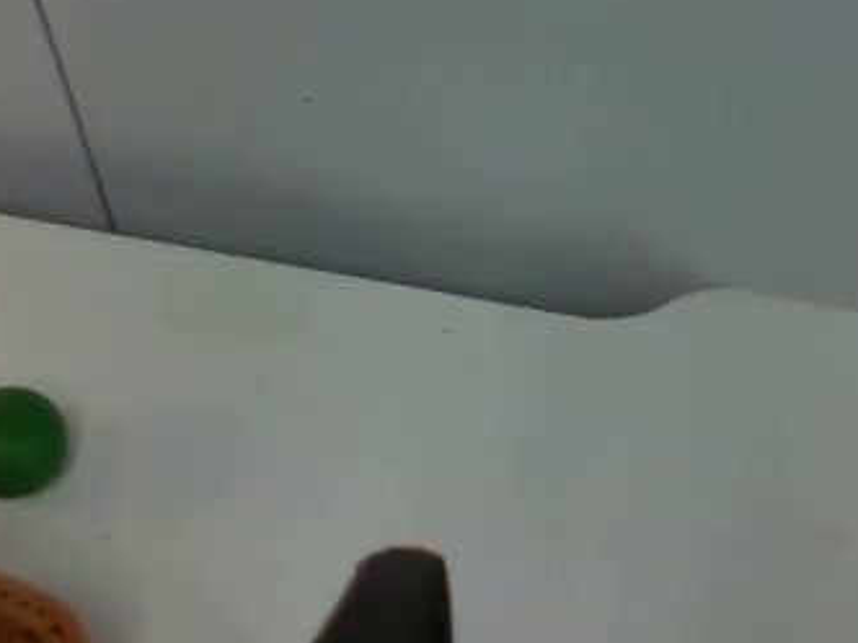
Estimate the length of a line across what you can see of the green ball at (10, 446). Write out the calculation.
Physical size: about 4.4 cm
Opposite edges: (10, 386), (10, 499)
Size in the image = 499 - 386 = 113 px
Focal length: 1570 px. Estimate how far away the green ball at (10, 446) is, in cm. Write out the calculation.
Distance from the camera = focal length * physical size / size in the image = 1570 * 4.4 / 113 = 61.1 cm
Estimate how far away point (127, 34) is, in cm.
65.3
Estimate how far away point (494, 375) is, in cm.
67.3
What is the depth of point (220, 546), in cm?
62.3
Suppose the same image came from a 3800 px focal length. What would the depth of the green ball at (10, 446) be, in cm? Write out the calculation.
Distance from the camera = focal length * physical size / size in the image = 3800 * 4.4 / 113 = 148.0 cm
